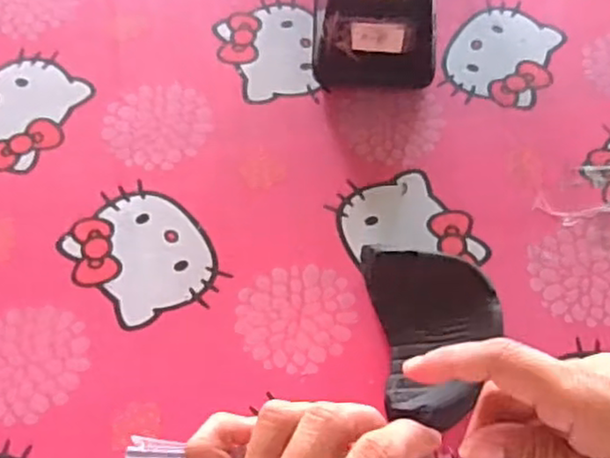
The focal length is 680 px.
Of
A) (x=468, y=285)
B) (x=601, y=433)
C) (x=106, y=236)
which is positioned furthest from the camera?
(x=106, y=236)

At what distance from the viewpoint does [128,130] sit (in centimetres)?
44.0

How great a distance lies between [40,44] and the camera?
18.51 inches

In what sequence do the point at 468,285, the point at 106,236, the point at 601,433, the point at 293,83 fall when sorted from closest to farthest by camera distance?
the point at 601,433, the point at 468,285, the point at 106,236, the point at 293,83

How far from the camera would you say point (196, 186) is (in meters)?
0.421

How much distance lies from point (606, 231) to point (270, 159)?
0.685 feet

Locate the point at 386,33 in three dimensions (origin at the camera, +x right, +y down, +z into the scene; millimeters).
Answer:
(49, -115, 404)

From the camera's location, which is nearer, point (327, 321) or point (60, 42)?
point (327, 321)

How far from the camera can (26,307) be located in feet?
1.280

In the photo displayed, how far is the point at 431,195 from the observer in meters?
0.416

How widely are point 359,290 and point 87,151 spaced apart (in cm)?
19.0

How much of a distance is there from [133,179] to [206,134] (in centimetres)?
5.3

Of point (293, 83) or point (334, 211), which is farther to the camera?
point (293, 83)

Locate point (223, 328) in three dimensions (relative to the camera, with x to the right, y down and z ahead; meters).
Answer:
(-0.045, 0.056, 0.383)

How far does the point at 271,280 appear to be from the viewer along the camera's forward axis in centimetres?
39.5

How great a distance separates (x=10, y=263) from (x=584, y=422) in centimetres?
31.7

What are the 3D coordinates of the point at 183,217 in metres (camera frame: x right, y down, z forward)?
(-0.072, -0.007, 0.412)

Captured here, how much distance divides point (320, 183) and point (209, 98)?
95 millimetres

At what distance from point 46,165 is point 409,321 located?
0.792 ft

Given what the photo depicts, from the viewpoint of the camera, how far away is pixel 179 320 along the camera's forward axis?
38.5cm

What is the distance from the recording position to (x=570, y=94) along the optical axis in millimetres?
447

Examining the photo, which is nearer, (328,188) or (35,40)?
(328,188)

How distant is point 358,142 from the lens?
43.2cm
